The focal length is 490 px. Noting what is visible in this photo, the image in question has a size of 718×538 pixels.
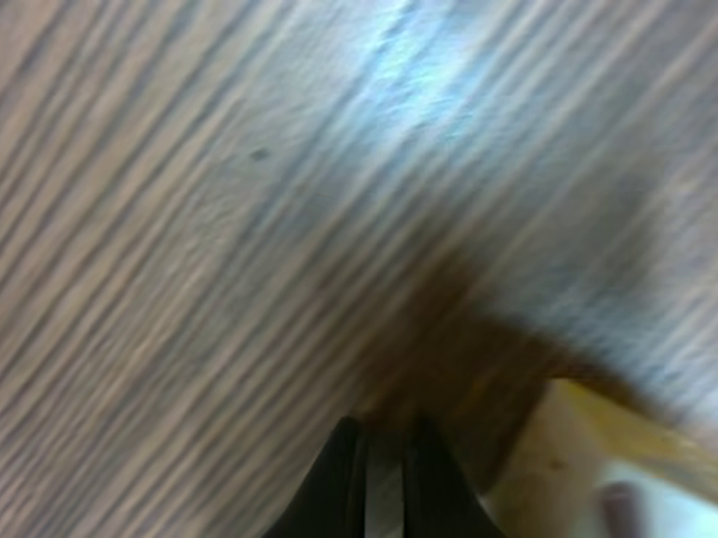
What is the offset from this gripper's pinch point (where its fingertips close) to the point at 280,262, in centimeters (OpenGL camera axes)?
(-1.8, 3.5, -0.2)

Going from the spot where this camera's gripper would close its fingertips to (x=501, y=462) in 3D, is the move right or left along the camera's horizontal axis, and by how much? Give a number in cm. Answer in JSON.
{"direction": "right", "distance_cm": 2.5}

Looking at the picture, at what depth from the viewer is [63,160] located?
0.339ft

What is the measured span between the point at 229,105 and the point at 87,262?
46 mm

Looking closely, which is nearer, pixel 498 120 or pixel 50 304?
pixel 498 120

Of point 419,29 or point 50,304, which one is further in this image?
point 50,304

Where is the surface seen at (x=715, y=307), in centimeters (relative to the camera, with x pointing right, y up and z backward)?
(6.4, -0.7, -8.3)

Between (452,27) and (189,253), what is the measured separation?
2.62 inches

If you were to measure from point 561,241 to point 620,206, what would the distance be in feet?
0.038

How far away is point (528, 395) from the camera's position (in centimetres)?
9.2

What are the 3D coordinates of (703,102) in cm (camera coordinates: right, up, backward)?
(5.9, 2.8, -8.0)

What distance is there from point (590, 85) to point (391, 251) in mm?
46

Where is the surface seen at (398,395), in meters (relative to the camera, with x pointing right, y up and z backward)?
(0.008, -0.025, -0.096)

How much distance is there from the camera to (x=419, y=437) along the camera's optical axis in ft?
0.269

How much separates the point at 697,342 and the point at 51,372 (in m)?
0.133

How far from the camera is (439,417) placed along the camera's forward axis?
9.6cm

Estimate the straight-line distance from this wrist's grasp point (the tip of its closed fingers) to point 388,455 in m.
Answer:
0.006

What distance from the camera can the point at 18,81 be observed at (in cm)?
10.3

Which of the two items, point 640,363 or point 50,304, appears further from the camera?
point 50,304

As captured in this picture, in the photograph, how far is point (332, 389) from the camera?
0.324 ft

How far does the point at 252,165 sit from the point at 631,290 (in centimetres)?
7.5

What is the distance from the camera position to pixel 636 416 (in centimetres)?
8.8

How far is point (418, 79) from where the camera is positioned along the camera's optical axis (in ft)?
0.288

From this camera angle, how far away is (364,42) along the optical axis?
0.089m

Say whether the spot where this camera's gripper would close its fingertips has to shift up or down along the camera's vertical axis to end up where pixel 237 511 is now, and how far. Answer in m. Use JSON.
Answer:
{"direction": "down", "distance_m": 0.019}
